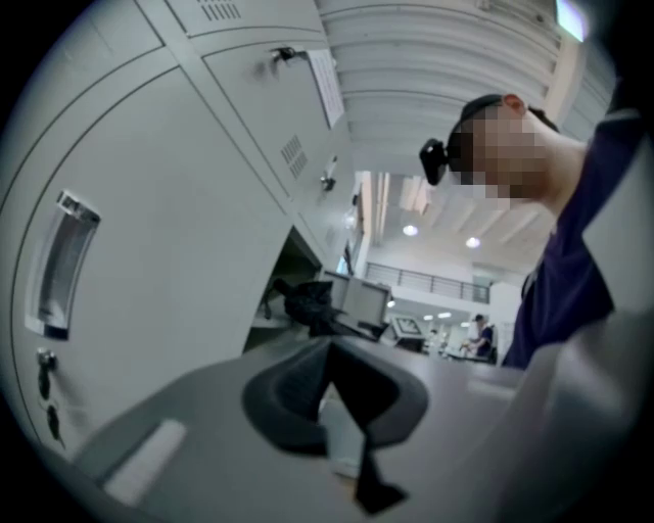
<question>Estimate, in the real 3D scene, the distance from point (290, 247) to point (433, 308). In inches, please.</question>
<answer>The vector from point (290, 247) to point (433, 308) has a length of 246 inches.</answer>
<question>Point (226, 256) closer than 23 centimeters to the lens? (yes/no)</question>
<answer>yes</answer>
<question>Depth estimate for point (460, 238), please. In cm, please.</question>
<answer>The z-distance from the camera to point (460, 238) is 462 centimeters.</answer>
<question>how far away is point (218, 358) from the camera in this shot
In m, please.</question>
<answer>The distance between the lens and point (218, 358) is 0.18 meters.</answer>
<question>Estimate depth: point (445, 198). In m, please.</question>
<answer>From the lens, point (445, 198) is about 3.82 meters away.</answer>
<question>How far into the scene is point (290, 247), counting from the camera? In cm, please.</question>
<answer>From the viewpoint of this photo, point (290, 247) is 58 centimeters away.</answer>
